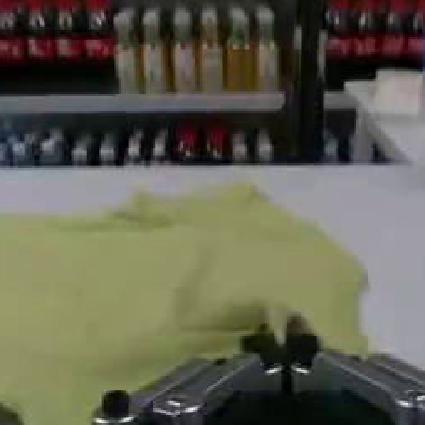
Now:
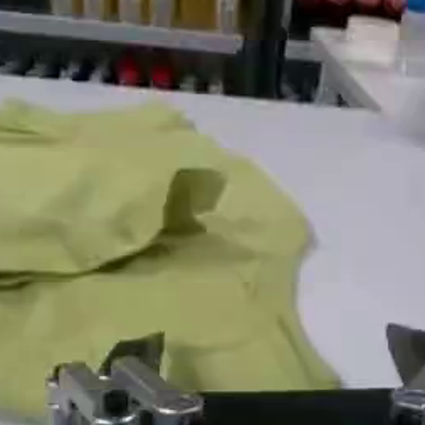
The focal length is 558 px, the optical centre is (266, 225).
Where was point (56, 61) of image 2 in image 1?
[123, 130]
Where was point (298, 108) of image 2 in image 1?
[344, 169]
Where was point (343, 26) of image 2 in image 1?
[372, 78]
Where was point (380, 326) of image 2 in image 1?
[419, 337]
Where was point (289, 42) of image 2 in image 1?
[326, 94]
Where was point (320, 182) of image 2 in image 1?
[368, 234]
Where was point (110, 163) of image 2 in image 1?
[217, 237]
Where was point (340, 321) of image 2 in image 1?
[392, 336]
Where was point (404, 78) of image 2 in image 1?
out of view
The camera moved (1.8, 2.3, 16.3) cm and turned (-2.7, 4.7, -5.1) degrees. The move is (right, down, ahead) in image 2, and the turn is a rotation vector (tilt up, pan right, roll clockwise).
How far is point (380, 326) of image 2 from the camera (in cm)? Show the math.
In image 1: (419, 337)
Lens distortion: small
With the camera's turn undone = (419, 337) rotated by (2.7, -4.7, 5.1) degrees = (361, 319)
Disparity in x = 361 - 380 = -19 px
Pixels from centre = 361 - 266 = 95 px
Depth = (focal length * move right - pixels from centre * move ahead) / disparity = (558 * 1.8 - 95 * 16.3) / (-19) = (1004.4 - 1548.5) / (-19) = -544.1 / (-19) = 28.6 cm
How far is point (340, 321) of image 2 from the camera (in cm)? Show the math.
In image 1: (392, 336)
Lens distortion: small
With the camera's turn undone = (392, 336) rotated by (2.7, -4.7, 5.1) degrees = (335, 316)
Disparity in x = 335 - 340 = -5 px, too small to triangulate
Depth by eye ≈ 28.8 cm
